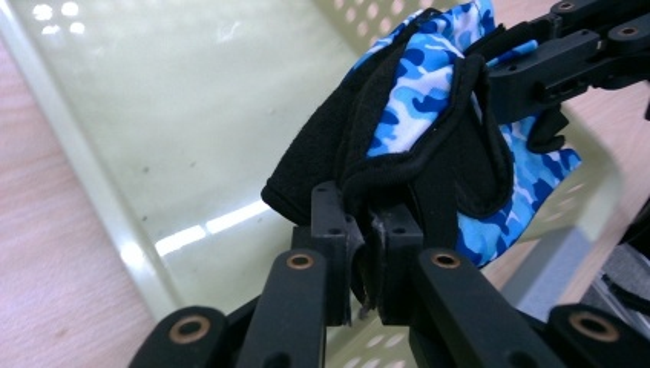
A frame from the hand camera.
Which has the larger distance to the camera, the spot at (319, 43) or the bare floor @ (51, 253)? The spot at (319, 43), by depth.
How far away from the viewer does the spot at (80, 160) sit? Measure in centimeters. 10.2 cm or so.
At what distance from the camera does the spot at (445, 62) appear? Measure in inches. It's 3.7 in away.
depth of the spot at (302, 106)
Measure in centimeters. Roughly 22.4 cm from the viewpoint.
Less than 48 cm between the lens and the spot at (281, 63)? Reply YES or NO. YES
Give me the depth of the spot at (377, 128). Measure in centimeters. Looks like 9.1 cm.
